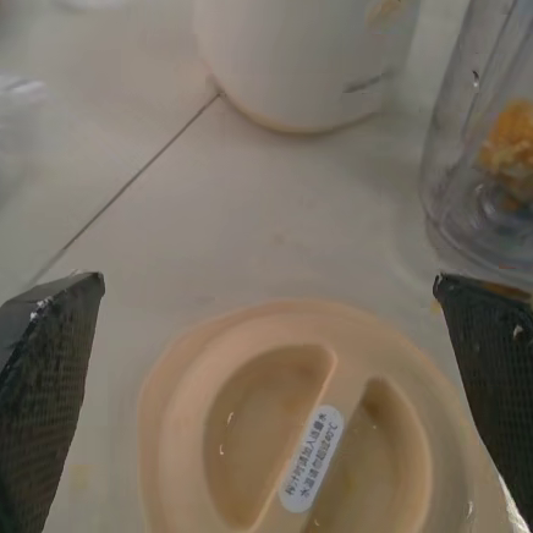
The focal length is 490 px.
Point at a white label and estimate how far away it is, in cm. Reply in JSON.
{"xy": [311, 462], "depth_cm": 16.4}
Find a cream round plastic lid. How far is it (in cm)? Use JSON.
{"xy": [296, 421], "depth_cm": 18.5}
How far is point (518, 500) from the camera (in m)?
0.072
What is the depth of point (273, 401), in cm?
19.1
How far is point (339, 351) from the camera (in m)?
0.192
